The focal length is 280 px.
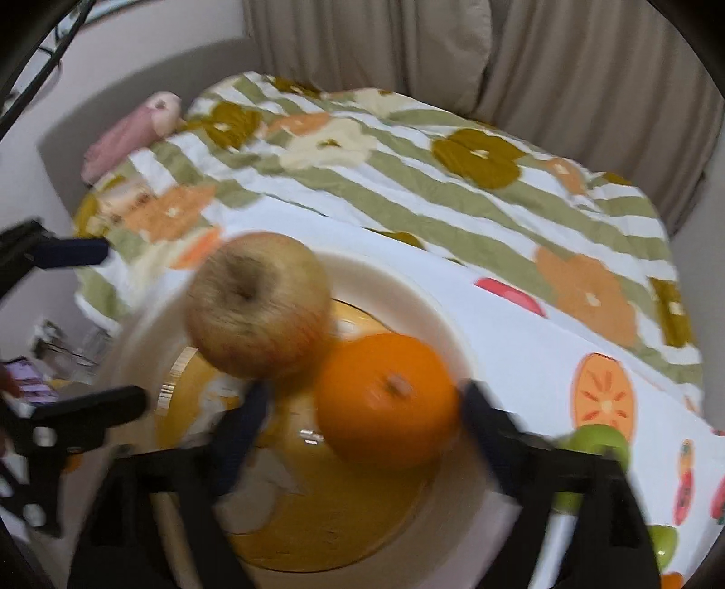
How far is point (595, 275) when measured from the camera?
0.422m

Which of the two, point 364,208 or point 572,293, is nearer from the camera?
point 572,293

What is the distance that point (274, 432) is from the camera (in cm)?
13.0

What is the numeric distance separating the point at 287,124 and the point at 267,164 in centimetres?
21.6

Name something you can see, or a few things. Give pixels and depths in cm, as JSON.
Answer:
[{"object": "apple", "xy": [258, 311], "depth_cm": 10.4}, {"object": "orange", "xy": [385, 401], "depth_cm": 8.9}]

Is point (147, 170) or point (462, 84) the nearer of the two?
point (147, 170)

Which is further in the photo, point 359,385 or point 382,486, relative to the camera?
point 382,486

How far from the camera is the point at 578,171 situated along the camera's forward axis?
66.3cm

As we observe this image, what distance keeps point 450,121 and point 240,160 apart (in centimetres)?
63.5

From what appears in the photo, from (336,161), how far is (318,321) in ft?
1.931

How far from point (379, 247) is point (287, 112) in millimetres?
910

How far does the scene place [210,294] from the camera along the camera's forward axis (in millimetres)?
103

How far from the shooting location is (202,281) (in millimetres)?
104

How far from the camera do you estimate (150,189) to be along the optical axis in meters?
0.518

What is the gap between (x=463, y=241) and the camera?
47.2cm

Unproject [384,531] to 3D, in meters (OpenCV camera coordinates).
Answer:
(0.011, 0.105, 0.102)

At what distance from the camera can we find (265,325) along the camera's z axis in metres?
0.103

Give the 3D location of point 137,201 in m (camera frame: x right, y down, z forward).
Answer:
(-0.563, -0.274, 0.489)
